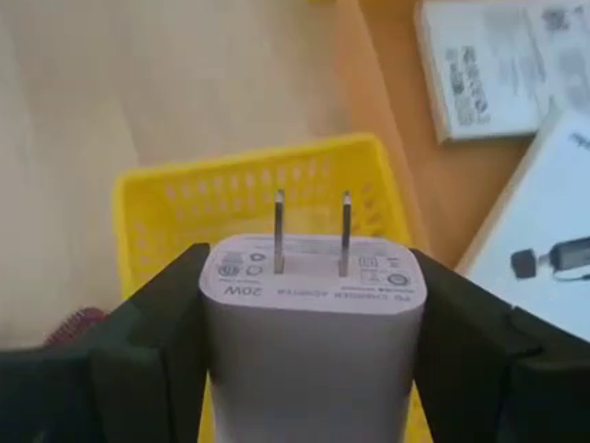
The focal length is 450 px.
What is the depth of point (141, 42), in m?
0.26
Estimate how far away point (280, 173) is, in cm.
20.0
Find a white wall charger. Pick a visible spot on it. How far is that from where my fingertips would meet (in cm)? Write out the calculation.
Where the fingertips would meet: at (305, 270), depth: about 10.9 cm
White wall charger: at (313, 319), depth: about 7.9 cm
Ahead = object depth - fingertip depth = 7.9 - 10.9 = -3.0 cm
Right of the fingertips: about -0.2 cm
Down from the fingertips: about 0.3 cm
Total distance = sqrt(ahead^2 + right^2 + down^2) = sqrt((-3.0)^2 + (-0.2)^2 + 0.3^2) = 3.0 cm
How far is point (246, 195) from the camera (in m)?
0.21
